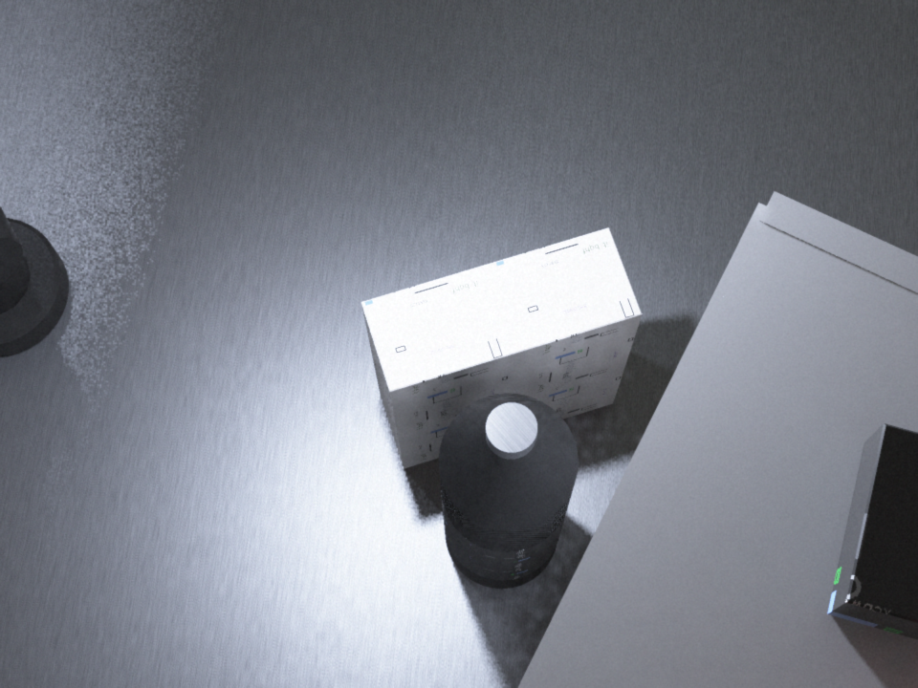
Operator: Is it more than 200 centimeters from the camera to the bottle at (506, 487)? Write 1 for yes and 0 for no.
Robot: 0
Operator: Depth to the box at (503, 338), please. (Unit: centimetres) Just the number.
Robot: 98.4
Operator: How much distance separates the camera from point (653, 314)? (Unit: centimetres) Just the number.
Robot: 121.6
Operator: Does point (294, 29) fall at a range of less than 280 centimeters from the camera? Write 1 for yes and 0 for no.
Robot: 1
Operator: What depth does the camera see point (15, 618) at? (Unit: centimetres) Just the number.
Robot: 114.2
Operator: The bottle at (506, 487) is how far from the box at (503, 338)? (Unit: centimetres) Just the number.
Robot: 12.4
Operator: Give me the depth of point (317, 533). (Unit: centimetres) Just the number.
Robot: 116.1
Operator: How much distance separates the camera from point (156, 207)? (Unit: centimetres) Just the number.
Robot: 124.9
